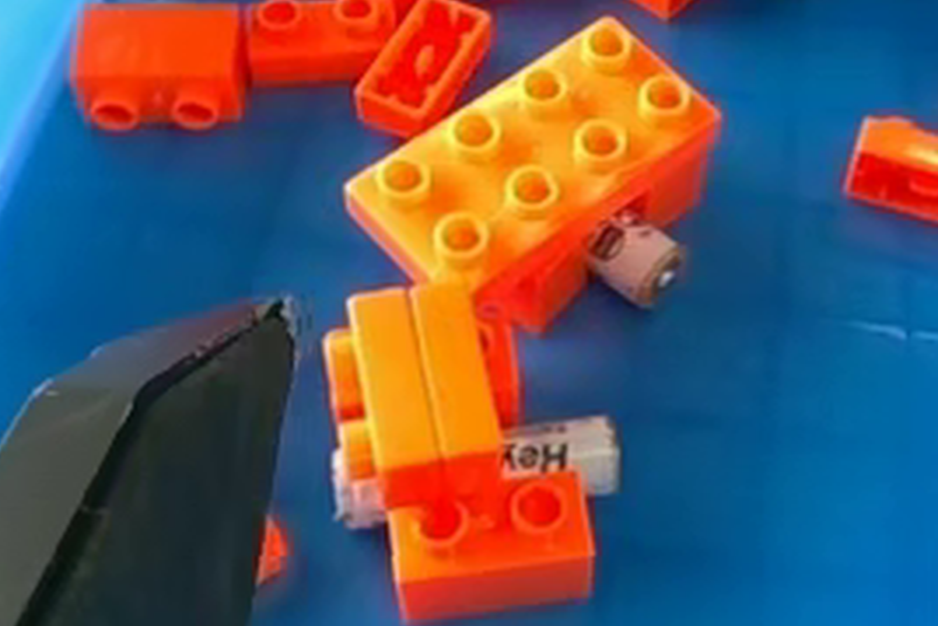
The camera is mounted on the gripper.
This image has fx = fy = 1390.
Could you tell me how long the orange brick at (x=516, y=547) is in the real world?
[A] 2.9 cm [B] 6.1 cm [C] 12.7 cm
A
Which is closer: the battery at (x=631, y=257), the orange brick at (x=516, y=547)?
[A] the orange brick [B] the battery
A
distance the battery at (x=631, y=257) and the orange brick at (x=516, y=547)
[A] 11.7 cm [B] 22.7 cm [C] 6.0 cm [D] 3.1 cm
C
